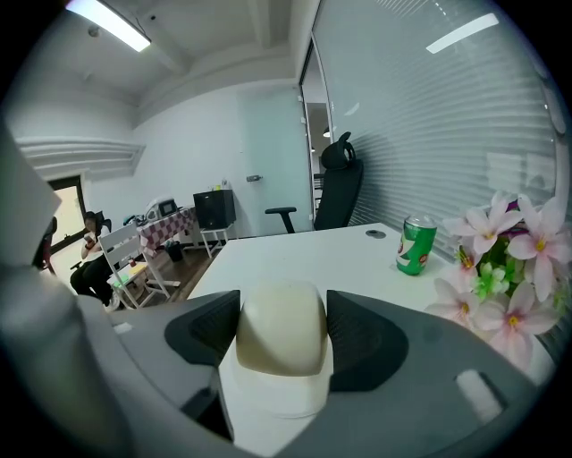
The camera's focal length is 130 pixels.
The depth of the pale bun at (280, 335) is 0.07 meters.
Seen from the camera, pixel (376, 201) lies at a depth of 0.58 meters.
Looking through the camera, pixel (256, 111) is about 1.55 meters away.
